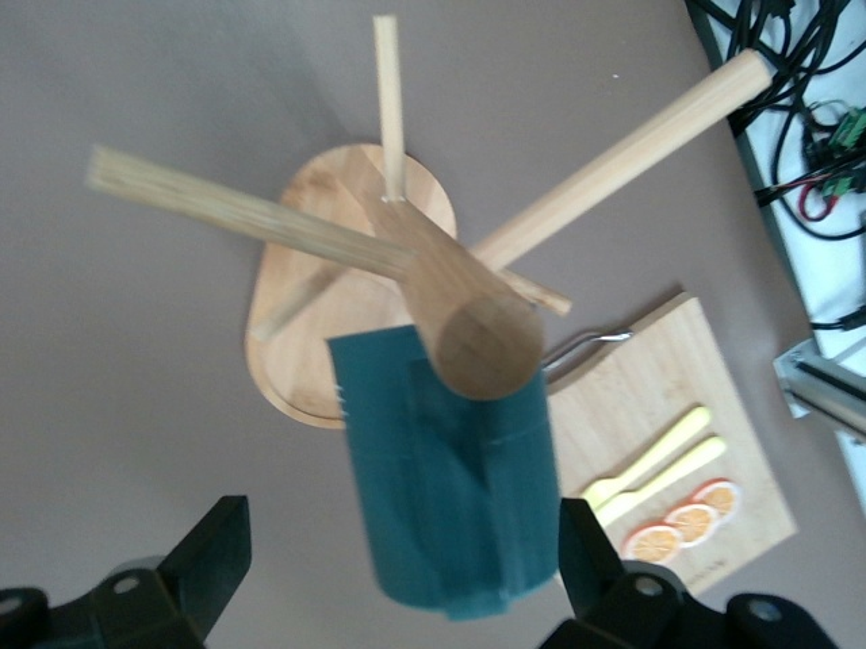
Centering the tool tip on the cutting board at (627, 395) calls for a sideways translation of 0.175 meters right.
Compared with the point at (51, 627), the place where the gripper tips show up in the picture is higher.
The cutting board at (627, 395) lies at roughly 0.456 meters from the camera.
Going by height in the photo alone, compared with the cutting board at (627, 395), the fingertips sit lower.
